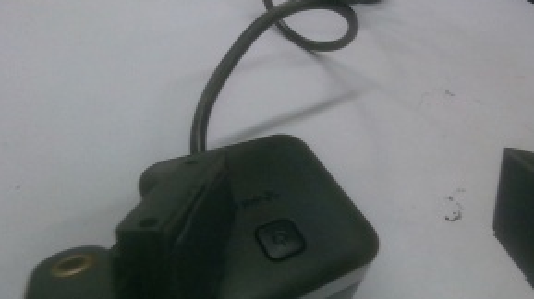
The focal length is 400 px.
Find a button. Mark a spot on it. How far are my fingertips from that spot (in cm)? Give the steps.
Where the fingertips would meet: at (359, 176), depth ≈ 11.4 cm
Button: at (278, 239), depth ≈ 11.4 cm
Ahead = object depth - fingertip depth = 11.4 - 11.4 = 0.0 cm
Right of the fingertips ≈ -2.3 cm
Down from the fingertips ≈ 1.8 cm
Straight-line distance = √(ahead² + right² + down²) = √(0.0² + (-2.3)² + 1.8²) = 2.9 cm
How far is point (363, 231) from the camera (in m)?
0.125
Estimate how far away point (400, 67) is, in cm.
32.9
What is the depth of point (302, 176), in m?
0.136
